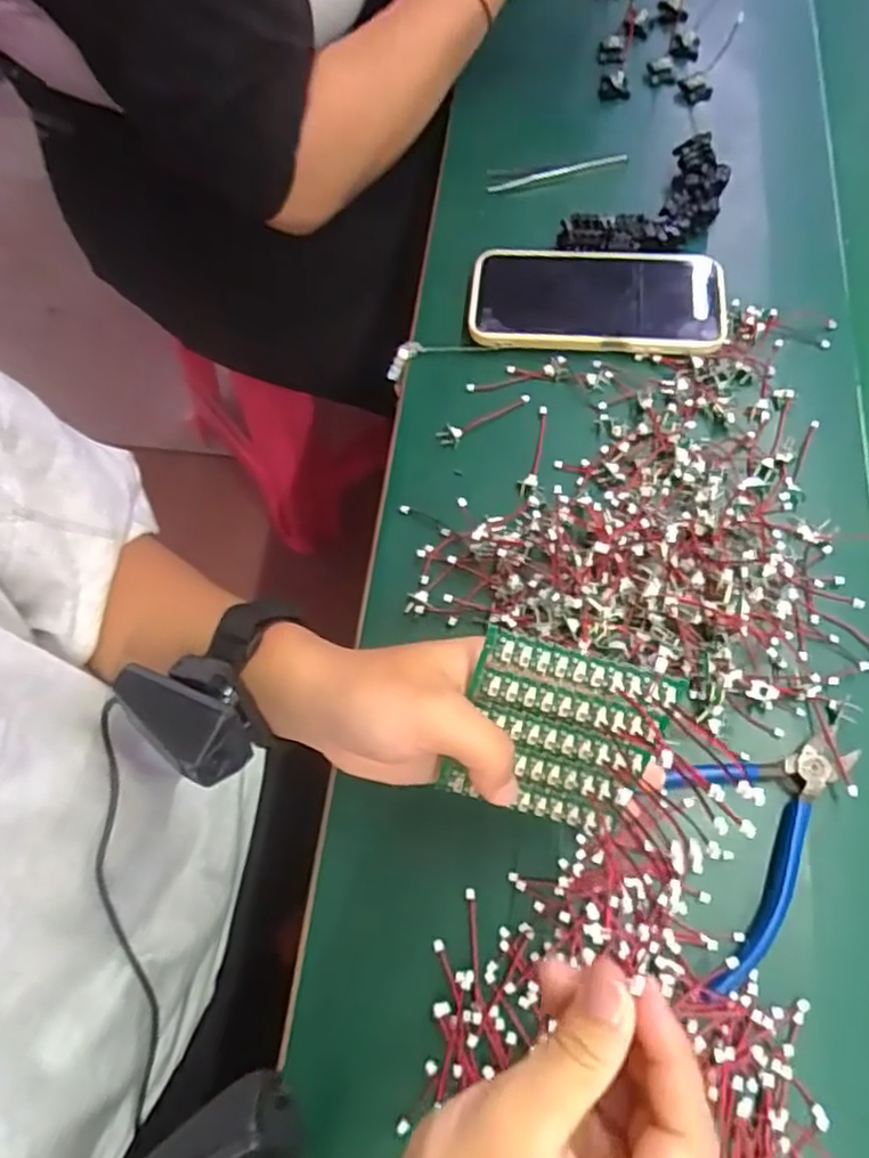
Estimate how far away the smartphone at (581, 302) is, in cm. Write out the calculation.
Edges: (468, 298), (726, 307)
Physical span across the line of sight ≈ 17.5 cm
Apparent span = sqrt((726 - 468)^2 + (307 - 298)^2) = 258 px
Focal length ≈ 740 px
Depth = focal length * physical span / apparent span = 740 * 17.5 / 258 = 50.2 cm
